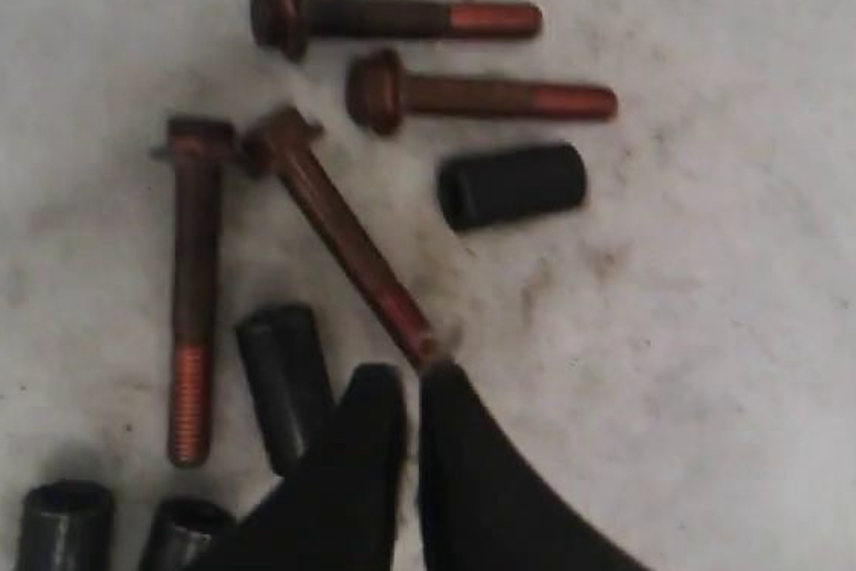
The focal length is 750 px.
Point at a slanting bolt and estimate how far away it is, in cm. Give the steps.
Location: (341, 229)
Opposite edges: (257, 122), (435, 335)
Size in the image = √((435 − 257)² + (335 − 122)²) = 278 px
Real size ≈ 6.7 cm
Depth = focal length × real size ÷ size in the image = 750 × 6.7 ÷ 278 = 18.1 cm
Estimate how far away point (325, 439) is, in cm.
8.9
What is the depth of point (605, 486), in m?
0.205
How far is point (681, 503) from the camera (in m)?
0.212
